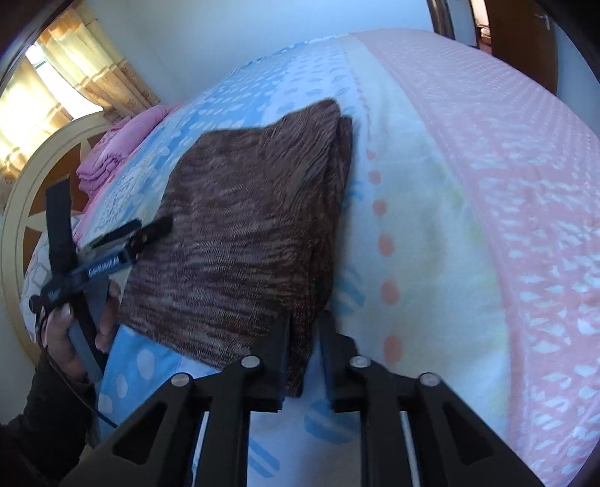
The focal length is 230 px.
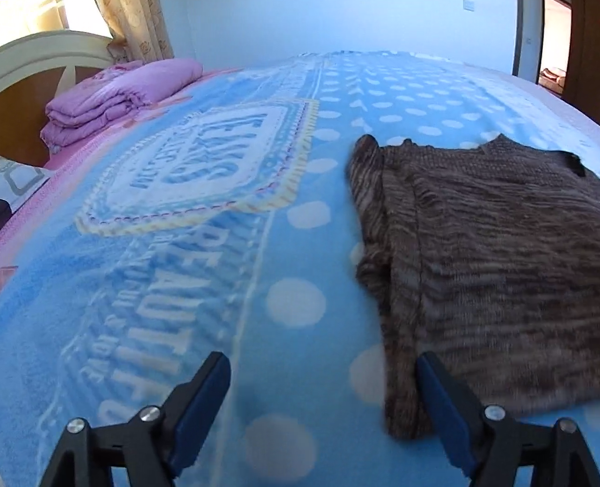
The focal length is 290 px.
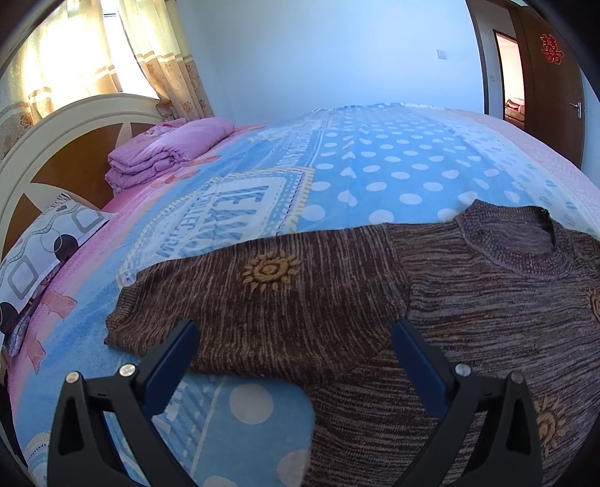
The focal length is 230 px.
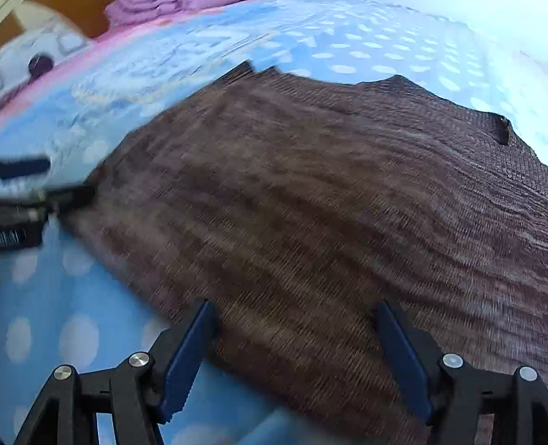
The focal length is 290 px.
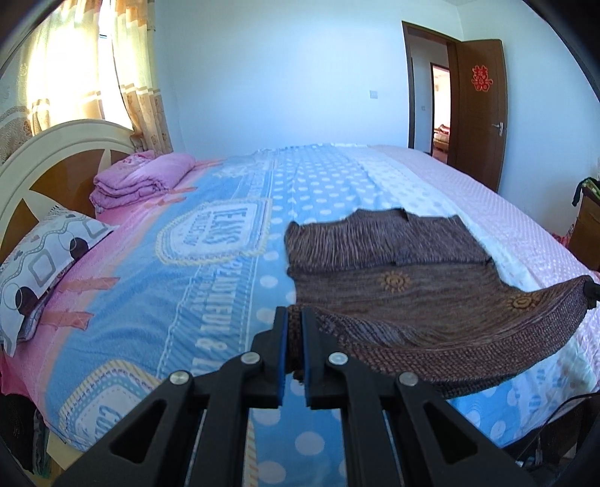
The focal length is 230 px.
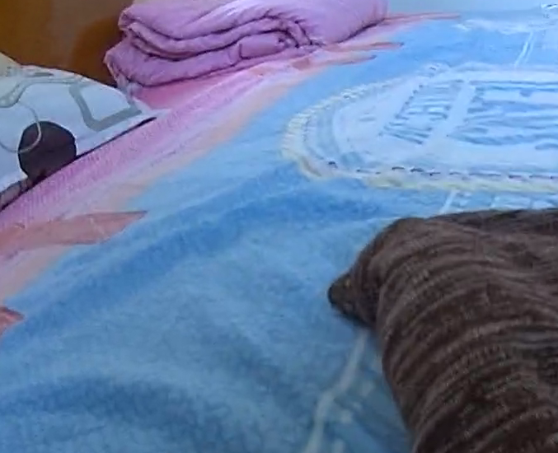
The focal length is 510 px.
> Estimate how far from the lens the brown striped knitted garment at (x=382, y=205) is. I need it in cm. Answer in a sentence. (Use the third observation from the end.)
The camera is 13.9 cm from the brown striped knitted garment at (x=382, y=205).
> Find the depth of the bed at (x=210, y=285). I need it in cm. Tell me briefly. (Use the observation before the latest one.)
The depth is 38.7 cm.
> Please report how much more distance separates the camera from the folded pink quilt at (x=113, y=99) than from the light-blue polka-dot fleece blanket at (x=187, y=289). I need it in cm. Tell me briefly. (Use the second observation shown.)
Around 47.4 cm, I think.
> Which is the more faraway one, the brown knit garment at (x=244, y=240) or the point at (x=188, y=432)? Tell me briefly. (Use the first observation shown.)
It's the brown knit garment at (x=244, y=240).
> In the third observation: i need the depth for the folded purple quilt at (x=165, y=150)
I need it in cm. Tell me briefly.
Estimated at 68.9 cm.
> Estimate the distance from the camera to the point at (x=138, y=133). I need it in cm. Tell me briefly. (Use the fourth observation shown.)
Roughly 21.7 cm.
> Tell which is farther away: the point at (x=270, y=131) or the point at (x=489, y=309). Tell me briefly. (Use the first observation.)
The point at (x=270, y=131) is further away.
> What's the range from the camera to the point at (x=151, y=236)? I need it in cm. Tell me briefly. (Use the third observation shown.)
35.0 cm.
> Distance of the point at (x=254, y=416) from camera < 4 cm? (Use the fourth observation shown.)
no
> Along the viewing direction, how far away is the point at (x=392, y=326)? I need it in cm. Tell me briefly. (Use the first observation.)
Roughly 11.4 cm from the viewpoint.
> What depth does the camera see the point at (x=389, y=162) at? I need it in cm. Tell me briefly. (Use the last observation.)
Roughly 32.9 cm.
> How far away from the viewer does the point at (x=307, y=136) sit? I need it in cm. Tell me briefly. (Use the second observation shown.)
I'd estimate 29.9 cm.
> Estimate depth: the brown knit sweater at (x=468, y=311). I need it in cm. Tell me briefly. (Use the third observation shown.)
I'd say 13.3 cm.
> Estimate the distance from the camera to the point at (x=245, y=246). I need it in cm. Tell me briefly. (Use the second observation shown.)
That's 18.1 cm.
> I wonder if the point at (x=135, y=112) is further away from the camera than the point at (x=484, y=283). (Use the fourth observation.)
yes
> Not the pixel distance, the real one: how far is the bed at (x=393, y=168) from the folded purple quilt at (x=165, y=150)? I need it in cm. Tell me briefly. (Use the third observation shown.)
About 77.1 cm apart.
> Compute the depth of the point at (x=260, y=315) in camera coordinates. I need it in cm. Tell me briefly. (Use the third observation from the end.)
I'd say 11.4 cm.
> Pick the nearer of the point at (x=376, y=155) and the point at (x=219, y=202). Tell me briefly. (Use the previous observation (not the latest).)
The point at (x=219, y=202) is closer.
